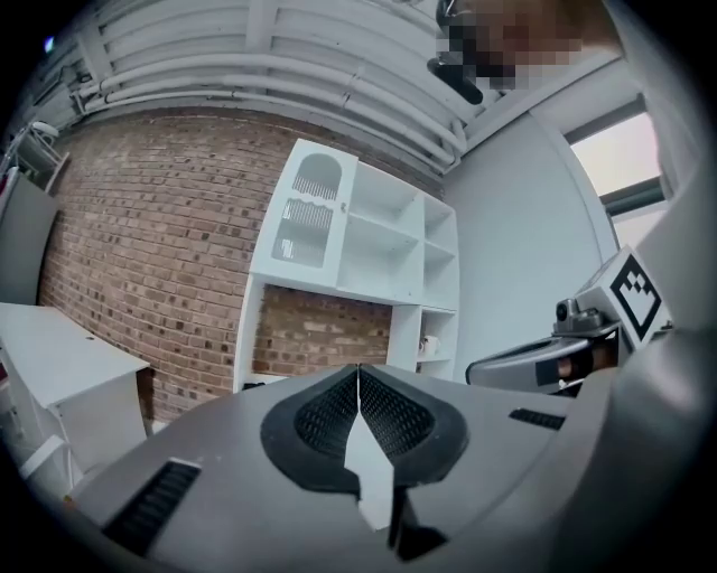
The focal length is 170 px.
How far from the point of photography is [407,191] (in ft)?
2.904

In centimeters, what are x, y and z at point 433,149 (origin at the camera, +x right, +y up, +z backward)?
(60.7, 108.8, -108.4)

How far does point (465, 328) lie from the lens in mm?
1123

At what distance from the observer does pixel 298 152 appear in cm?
60.7

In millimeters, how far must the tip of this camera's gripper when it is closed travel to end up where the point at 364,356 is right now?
923

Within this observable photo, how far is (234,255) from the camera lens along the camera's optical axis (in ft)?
2.451

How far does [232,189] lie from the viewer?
76.5cm

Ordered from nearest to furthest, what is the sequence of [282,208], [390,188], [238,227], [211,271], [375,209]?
[282,208] < [211,271] < [238,227] < [390,188] < [375,209]

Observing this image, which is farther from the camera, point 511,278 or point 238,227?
point 511,278

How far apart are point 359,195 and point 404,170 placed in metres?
0.723

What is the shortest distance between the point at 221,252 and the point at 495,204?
6.051 ft

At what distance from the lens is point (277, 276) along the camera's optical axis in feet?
1.734

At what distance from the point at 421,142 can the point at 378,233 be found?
975 mm

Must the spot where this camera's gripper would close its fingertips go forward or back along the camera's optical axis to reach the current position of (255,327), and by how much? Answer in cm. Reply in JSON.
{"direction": "forward", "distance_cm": 57.4}

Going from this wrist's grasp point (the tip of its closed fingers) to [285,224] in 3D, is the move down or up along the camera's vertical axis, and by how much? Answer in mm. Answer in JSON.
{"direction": "up", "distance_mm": 269}

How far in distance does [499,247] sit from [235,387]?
1630 millimetres

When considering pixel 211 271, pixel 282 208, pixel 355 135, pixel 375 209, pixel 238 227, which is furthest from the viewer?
pixel 355 135

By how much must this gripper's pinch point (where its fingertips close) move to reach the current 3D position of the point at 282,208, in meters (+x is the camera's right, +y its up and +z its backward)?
(-0.281, 0.329, -0.449)

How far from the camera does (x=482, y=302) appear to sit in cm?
105.0

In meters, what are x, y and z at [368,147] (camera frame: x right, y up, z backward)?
(0.087, 1.158, -1.198)

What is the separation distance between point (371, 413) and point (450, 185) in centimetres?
196.3

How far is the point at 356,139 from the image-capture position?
1165mm

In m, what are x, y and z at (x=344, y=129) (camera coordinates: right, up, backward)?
(-0.108, 1.275, -1.100)

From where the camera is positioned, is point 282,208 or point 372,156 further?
point 372,156

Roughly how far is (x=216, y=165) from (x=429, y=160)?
63.26 inches

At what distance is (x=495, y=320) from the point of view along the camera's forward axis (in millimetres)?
938

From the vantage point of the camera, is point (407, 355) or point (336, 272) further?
point (407, 355)
